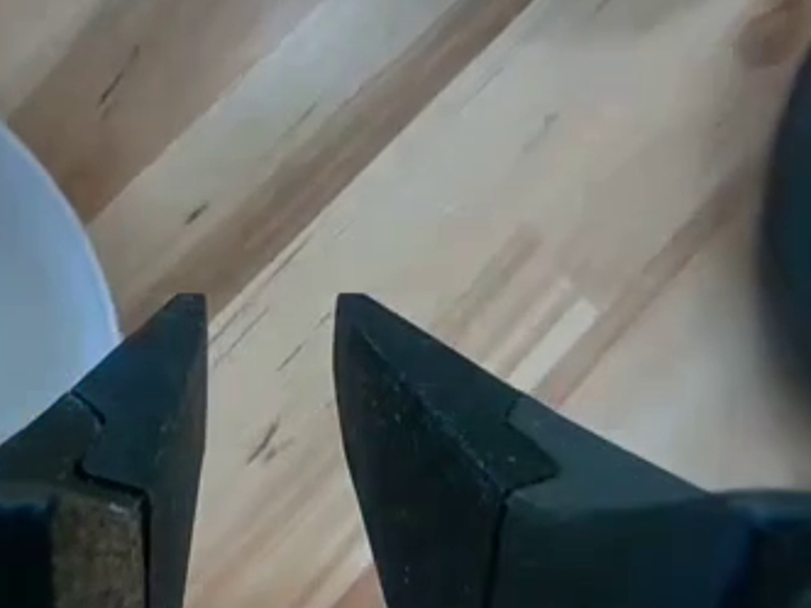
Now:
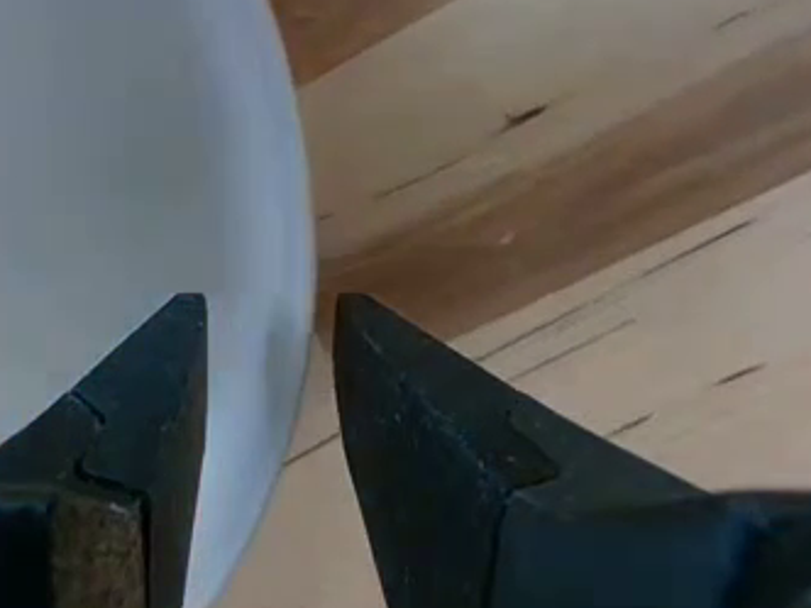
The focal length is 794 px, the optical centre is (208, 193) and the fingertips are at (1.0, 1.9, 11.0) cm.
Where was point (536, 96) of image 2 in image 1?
[200, 199]
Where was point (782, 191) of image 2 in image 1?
[330, 207]
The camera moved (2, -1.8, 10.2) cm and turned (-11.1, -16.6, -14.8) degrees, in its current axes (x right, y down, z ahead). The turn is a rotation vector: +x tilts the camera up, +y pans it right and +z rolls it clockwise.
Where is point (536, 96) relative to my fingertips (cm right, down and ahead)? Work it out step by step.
Match in image 1: (200, 199)
Lens distortion: small
With the camera's turn undone = (200, 199) rotated by (11.1, 16.6, 14.8) degrees = (455, 70)
Parallax in x = 455 − 536 = -81 px
Pixels from centre = 455 − 208 = 247 px
Depth = (focal length × move right − pixels from centre × move ahead) / parallax = (794 × 2 − 247 × 10.2) / (-81) = (1588 − 2519.4) / (-81) = -931.4 / (-81) = 11.5 cm
Right of the camera = (x − centre x) × depth / focal length = (536 − 208) × 11.5 / 794 = 4.8 cm
Down from the camera = (y − centre y) × depth / focal length = (96 − 193) × 11.5 / 794 = -1.4 cm
Offset = (right, down, depth) − fingertips = (4.8, -1.4, 11.5) − (1.0, 1.9, 11.0) = (3.8, -3.3, 0.5) cm
Between the fingers? no
